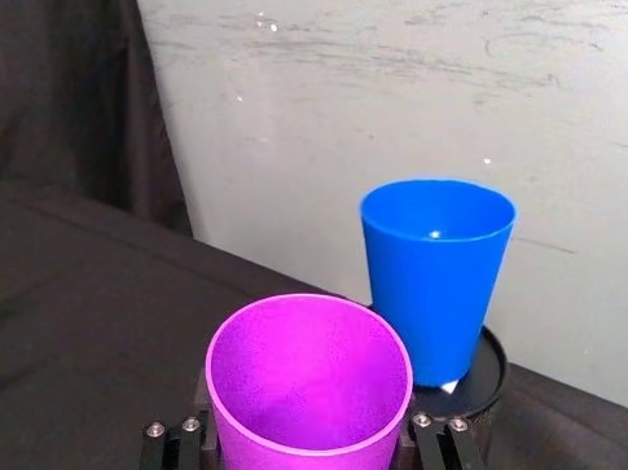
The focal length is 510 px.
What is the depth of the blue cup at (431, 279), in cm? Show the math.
Real size ~ 5.1 cm
Edge pixels: (368, 260), (490, 297)
Size in pixels = sqrt((490 - 368)**2 + (297 - 260)**2) = 127 px
Depth = focal length * real size / size in pixels = 510 * 5.1 / 127 = 20.5 cm
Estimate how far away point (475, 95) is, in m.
0.574
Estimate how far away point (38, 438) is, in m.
0.345
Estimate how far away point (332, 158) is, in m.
0.756
